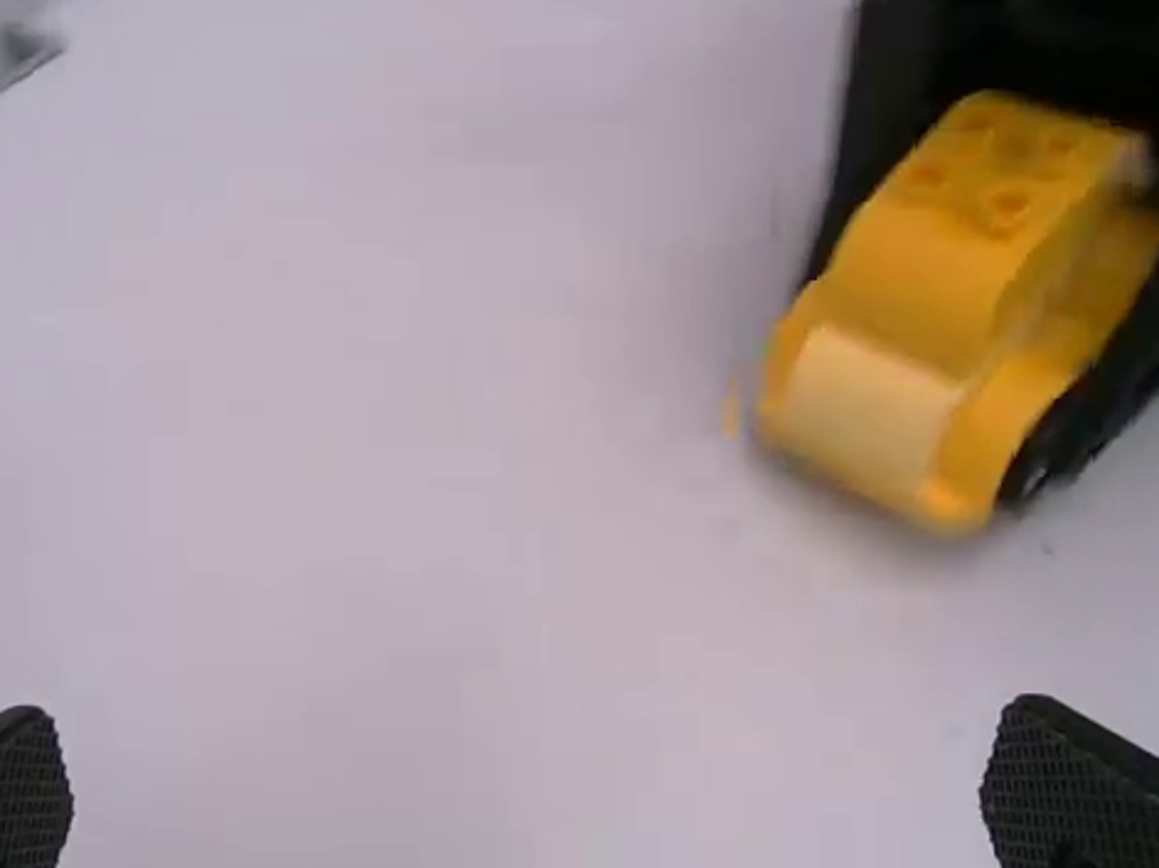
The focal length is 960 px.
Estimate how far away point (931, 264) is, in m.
0.18
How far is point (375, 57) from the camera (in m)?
0.34
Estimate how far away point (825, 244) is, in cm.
21.1
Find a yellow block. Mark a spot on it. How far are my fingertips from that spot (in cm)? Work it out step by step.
Where the fingertips would meet: at (528, 756), depth ≈ 9.5 cm
Yellow block: at (980, 281), depth ≈ 17.1 cm
Forward = object depth - fingertip depth = 17.1 - 9.5 = 7.6 cm
Right of the fingertips ≈ 8.1 cm
Down from the fingertips ≈ -5.7 cm
Distance = √(forward² + right² + down²) = √(7.6² + 8.1² + (-5.7)²) = 12.5 cm
